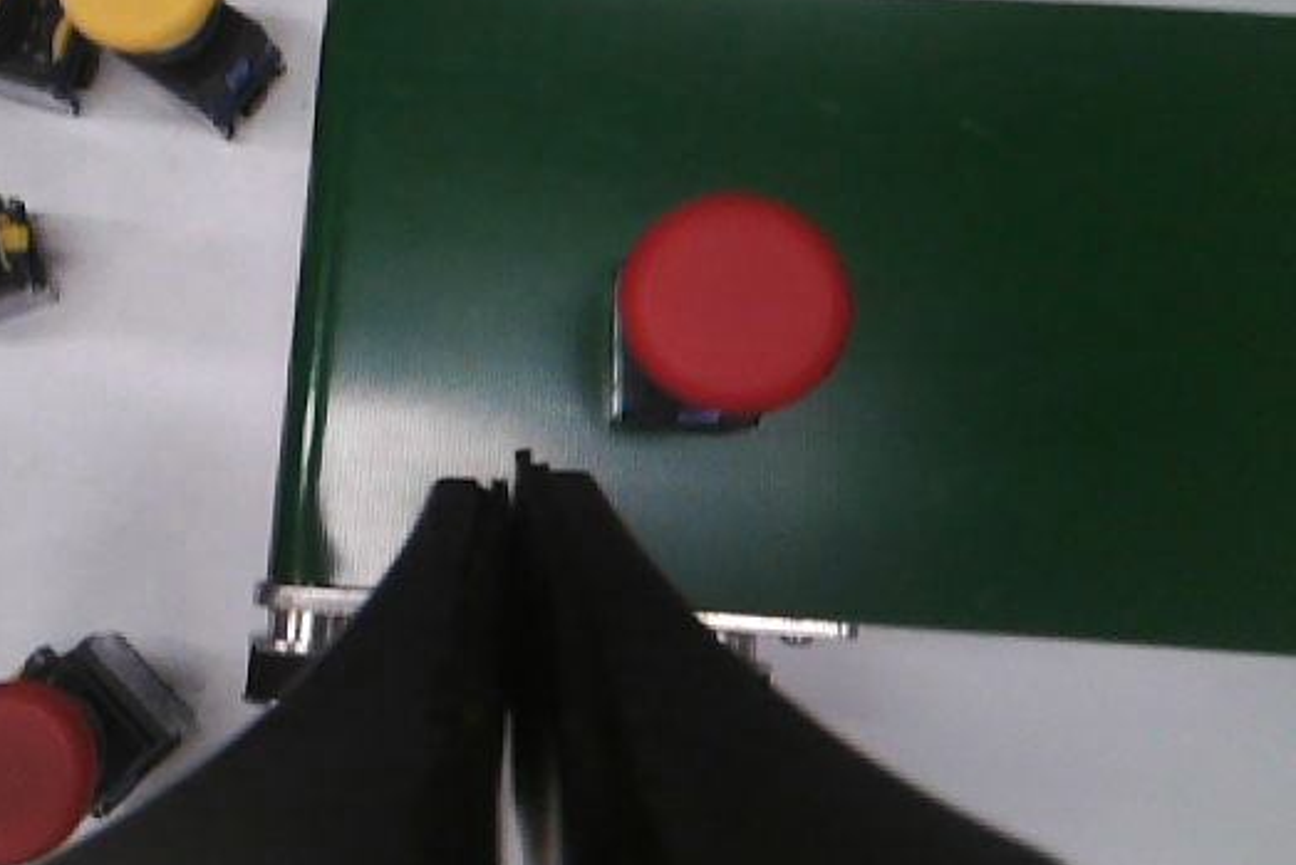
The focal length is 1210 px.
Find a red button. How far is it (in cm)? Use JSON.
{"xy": [737, 306], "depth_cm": 21.3}
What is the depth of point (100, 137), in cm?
35.7
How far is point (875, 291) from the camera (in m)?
0.274
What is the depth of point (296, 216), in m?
0.351
